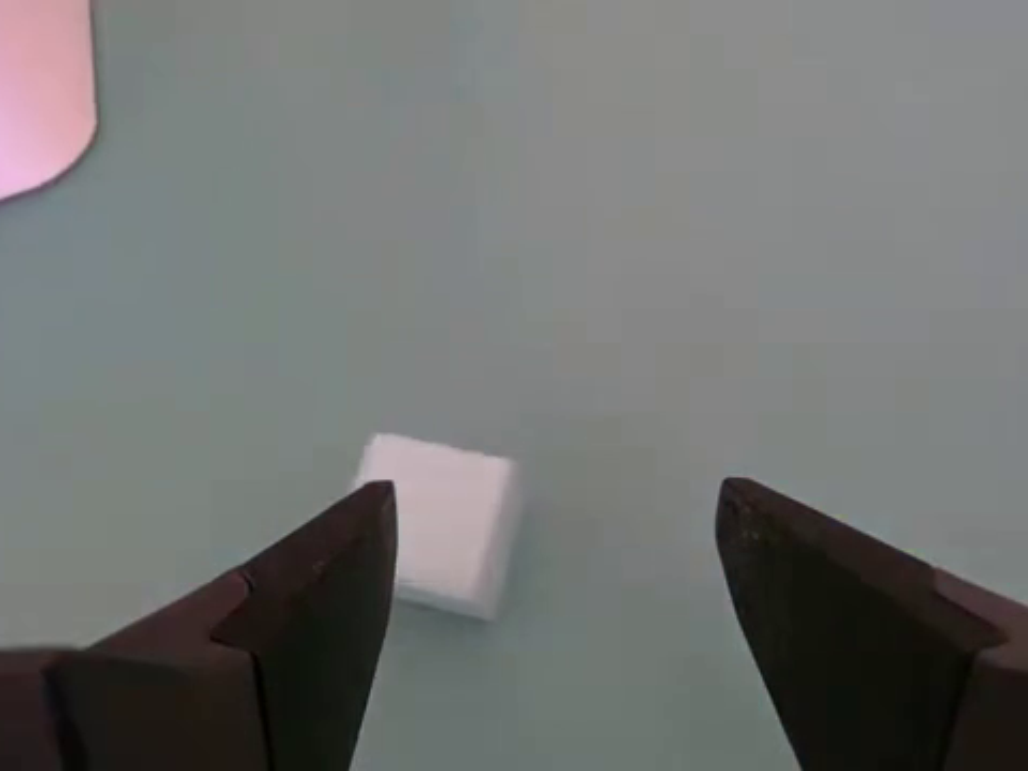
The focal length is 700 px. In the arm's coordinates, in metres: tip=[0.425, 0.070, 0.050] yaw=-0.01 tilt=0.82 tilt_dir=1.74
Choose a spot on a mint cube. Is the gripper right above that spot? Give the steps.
Mint cube: at (437, 525)
Spot straight below the gripper: (576, 572)
Offset right in the picture ≈ -0.026 m
Offset up in the picture ≈ 0.006 m
Picture right, in the arm's axes = (cos(yaw), sin(yaw)) = (cos(-0.01), sin(-0.01)) = (1.000, -0.010)
Picture up, in the arm's axes = (-sin(yaw), cos(yaw)) = (0.010, 1.000)
Move = offset right × picture right + offset up × picture up = -0.026 × (1.000, -0.010) + 0.006 × (0.010, 1.000) = (-0.026, 0.006) m
New position = tip + move = (0.425, 0.070) + (-0.026, 0.006) = (0.399, 0.076) m
Length of the move = √((-0.026)² + 0.006²) = 0.027 m
Lined up (within 0.02 m)? 0.027 ≥ 0.02, so no
